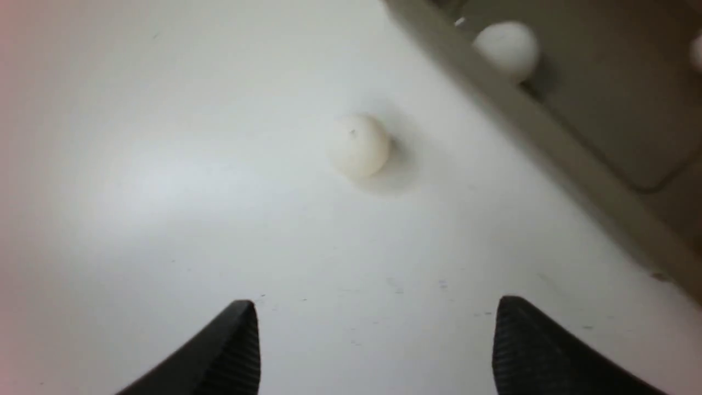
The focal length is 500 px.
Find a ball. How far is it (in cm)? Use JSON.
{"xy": [505, 43], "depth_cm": 29.7}
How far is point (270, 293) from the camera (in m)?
0.301
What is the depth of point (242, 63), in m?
0.345
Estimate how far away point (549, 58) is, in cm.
33.5
